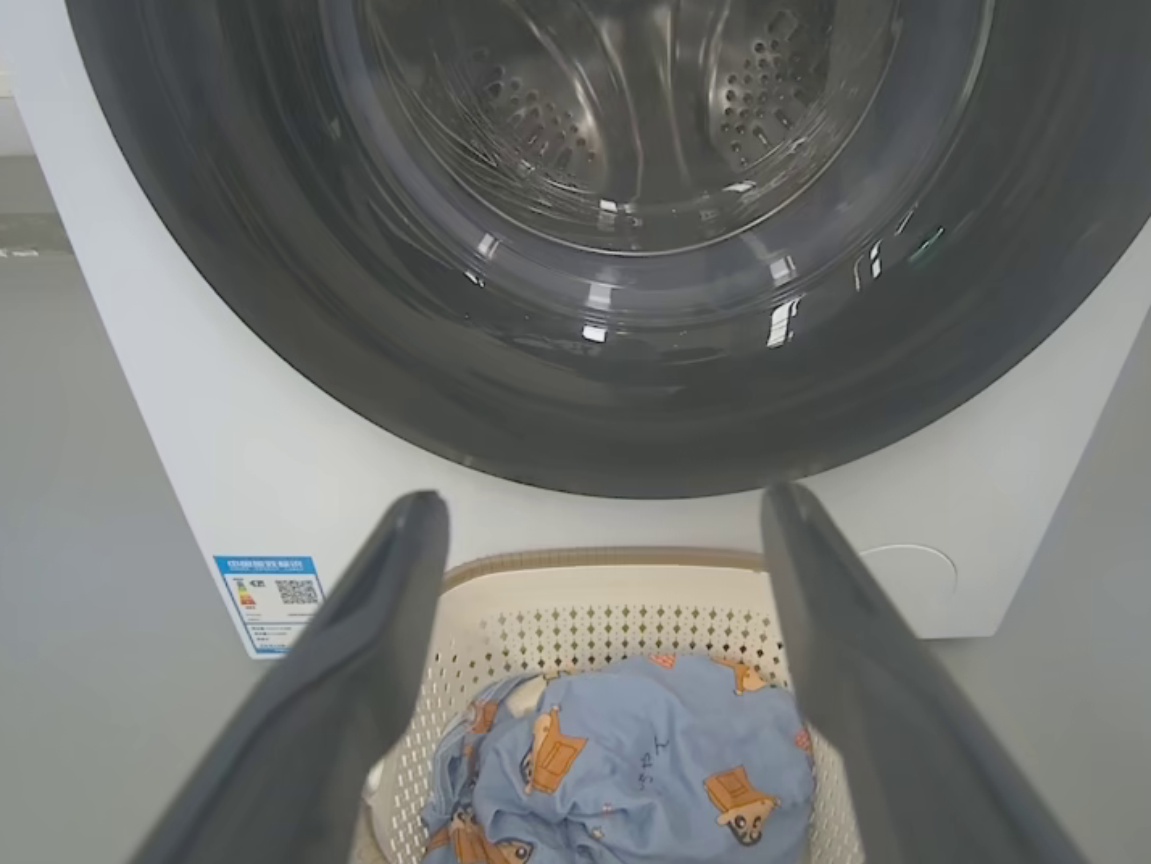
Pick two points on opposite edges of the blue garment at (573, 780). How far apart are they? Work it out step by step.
True size ≈ 23.1 cm
Opposite edges: (432, 780), (811, 780)
Apparent size = 811 - 432 = 379 px
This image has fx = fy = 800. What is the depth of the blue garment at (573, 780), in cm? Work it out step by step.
Depth = focal length * true size / apparent size = 800 * 23.1 / 379 = 48.8 cm
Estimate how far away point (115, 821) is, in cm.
50.5
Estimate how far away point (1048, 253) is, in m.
0.37
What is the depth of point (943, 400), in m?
0.42
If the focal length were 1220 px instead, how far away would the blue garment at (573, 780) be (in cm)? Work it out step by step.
Depth = focal length * true size / apparent size = 1220 * 23.1 / 379 = 74.4 cm
